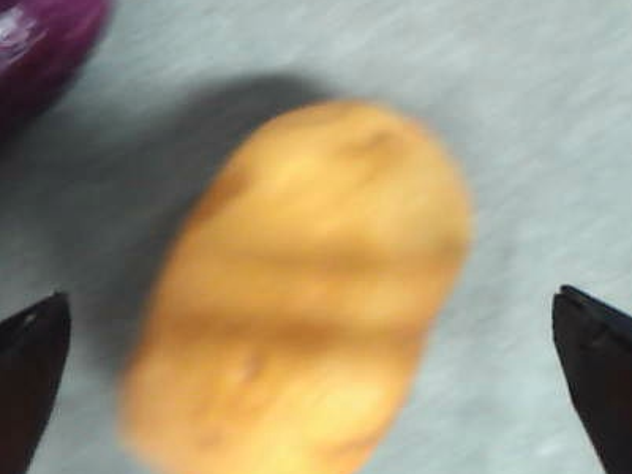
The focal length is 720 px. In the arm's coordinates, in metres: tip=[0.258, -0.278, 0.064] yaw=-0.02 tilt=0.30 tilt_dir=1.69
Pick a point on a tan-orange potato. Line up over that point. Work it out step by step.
Tan-orange potato: at (299, 304)
Going straight down, the gripper lands at: (313, 313)
Offset right in the image ≈ -0.003 m
Offset up in the image ≈ 0.002 m
Image right, in the arm's axes = (cos(yaw), sin(yaw)) = (cos(-0.02), sin(-0.02)) = (1.000, -0.020)
Image up, in the arm's axes = (-sin(yaw), cos(yaw)) = (0.020, 1.000)
Move = offset right × image right + offset up × image up = -0.003 × (1.000, -0.020) + 0.002 × (0.020, 1.000) = (-0.003, 0.002) m
Target = tip + move = (0.258, -0.278) + (-0.003, 0.002) = (0.255, -0.276) m
Length of the move = √((-0.003)² + 0.002²) = 0.004 m
Lined up before the move (within 0.02 m)? 0.004 < 0.02, so yes
